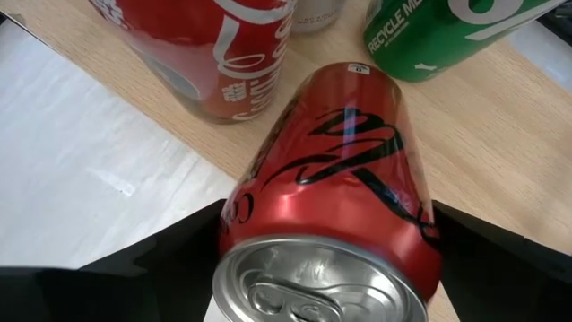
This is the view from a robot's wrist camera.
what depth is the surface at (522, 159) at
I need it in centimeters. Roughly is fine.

~20 centimeters

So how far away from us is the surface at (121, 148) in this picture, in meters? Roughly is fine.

~0.31 meters

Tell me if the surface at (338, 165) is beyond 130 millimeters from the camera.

No

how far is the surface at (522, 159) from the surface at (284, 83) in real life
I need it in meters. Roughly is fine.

~0.18 meters

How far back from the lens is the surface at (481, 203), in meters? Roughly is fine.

~0.20 meters

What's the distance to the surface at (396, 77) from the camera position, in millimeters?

~193 millimeters

